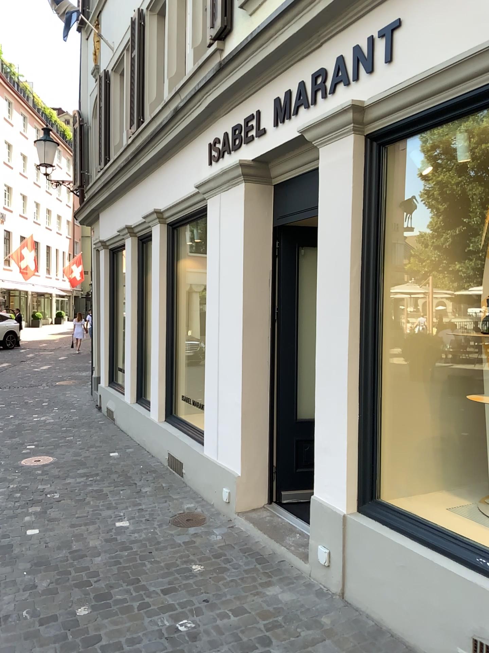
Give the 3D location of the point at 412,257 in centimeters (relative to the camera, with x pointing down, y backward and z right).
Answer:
(-38, -312, 96)

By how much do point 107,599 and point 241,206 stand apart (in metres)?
2.74

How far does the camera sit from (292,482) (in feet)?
13.8

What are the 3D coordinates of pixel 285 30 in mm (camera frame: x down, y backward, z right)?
(-1726, -3195, 234)

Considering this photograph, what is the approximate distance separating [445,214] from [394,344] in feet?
2.77

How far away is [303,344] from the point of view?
4184 millimetres

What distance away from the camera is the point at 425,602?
246 centimetres

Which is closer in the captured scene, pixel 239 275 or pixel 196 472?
pixel 239 275

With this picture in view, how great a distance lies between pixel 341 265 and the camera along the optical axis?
3033 mm

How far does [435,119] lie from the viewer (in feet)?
8.40

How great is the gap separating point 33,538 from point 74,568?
60 cm

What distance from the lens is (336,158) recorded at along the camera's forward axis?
3012 millimetres

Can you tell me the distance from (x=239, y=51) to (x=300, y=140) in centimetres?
77

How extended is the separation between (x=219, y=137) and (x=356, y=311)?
2127mm

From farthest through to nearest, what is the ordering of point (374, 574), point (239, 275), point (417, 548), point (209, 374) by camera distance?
point (209, 374) → point (239, 275) → point (374, 574) → point (417, 548)

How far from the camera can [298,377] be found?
13.7ft

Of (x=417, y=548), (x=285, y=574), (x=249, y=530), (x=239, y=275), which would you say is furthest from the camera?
(x=239, y=275)

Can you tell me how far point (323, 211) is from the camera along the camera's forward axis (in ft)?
10.1

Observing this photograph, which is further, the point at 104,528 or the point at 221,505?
the point at 221,505

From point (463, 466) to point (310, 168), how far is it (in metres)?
2.17

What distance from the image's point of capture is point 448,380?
10.7ft

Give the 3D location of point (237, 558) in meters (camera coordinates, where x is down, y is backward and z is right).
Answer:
(1.48, -3.44, -0.05)
